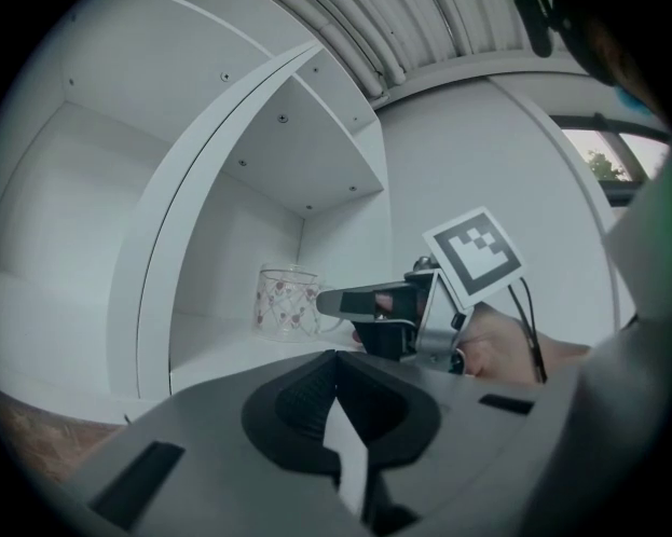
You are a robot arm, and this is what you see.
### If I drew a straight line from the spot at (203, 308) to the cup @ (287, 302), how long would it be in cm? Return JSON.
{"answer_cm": 19.6}

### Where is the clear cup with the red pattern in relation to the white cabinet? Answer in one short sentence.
The cup is inside the white cabinet, on its bottom shelf.

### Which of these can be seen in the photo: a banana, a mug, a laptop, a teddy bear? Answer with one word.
Mug

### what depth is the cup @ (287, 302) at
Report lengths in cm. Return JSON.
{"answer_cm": 17.3}

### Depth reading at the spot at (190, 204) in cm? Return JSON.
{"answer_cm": 6.2}

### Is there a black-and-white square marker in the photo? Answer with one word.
Yes

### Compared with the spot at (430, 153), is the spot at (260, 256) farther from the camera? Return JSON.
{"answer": false}

